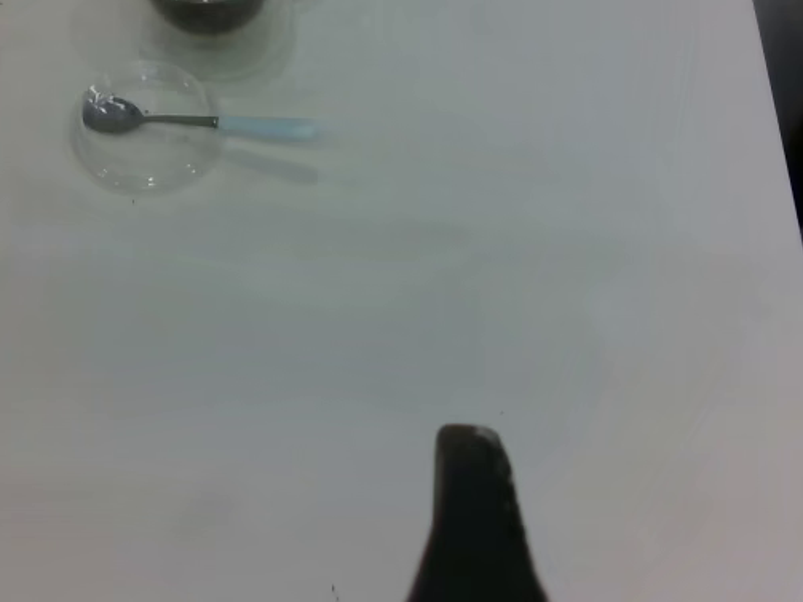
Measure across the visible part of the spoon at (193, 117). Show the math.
Actual size ≈ 13.6 cm
Edge pixels: (82, 113), (313, 122)
Size in pixels = √((313 - 82)² + (122 - 113)²) = 231 px
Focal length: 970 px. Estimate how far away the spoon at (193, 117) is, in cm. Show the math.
Distance = focal length × actual size / size in pixels = 970 × 13.6 / 231 = 57.1 cm
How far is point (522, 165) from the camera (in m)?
0.568
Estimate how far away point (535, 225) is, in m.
0.546
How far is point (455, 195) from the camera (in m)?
0.555
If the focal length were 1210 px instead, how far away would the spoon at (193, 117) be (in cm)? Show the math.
Distance = focal length × actual size / size in pixels = 1210 × 13.6 / 231 = 71.2 cm
